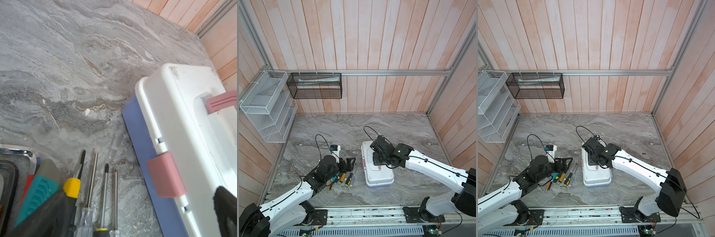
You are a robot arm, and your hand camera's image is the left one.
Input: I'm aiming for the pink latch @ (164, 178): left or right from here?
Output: Right
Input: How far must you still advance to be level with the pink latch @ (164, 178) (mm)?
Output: Approximately 74 mm
